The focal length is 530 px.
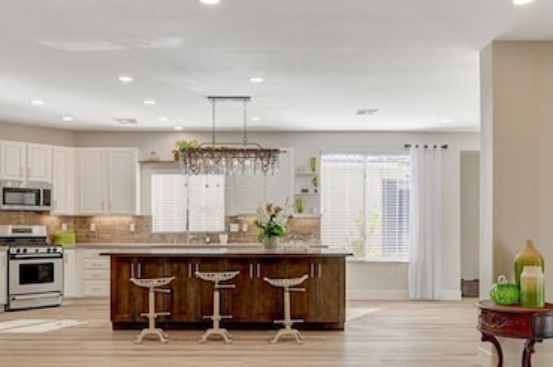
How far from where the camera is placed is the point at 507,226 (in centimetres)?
460

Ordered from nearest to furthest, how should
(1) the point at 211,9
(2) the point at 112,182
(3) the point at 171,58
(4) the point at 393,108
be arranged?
1. (1) the point at 211,9
2. (3) the point at 171,58
3. (4) the point at 393,108
4. (2) the point at 112,182

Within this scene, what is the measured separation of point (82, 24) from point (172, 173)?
4.85m

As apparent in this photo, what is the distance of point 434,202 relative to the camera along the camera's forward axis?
9061mm

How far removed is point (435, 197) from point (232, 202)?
3.45m

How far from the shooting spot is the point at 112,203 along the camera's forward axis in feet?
28.6

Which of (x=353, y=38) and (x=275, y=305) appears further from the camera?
(x=275, y=305)

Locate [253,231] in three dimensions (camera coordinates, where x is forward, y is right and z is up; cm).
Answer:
(889, -40, -83)

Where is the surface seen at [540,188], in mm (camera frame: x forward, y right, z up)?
(4648, 2274, -55)

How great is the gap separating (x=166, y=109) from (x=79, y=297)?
3.44 m

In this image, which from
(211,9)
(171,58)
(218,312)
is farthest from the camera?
(218,312)

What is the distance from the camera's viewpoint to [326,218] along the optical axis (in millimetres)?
9199

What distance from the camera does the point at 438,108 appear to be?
738cm

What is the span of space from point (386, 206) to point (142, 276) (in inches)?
184

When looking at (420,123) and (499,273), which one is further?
(420,123)

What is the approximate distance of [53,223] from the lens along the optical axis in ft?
28.7

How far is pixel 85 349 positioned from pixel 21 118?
4.26 metres

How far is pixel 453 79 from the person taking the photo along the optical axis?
5.95 meters

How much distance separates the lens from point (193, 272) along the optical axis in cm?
632

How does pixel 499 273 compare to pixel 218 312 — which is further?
pixel 218 312

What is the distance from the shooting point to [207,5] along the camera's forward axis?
3.88 metres

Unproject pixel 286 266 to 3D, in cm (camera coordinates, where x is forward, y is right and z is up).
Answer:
(637, 11, -102)

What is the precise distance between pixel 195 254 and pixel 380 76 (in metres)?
2.92
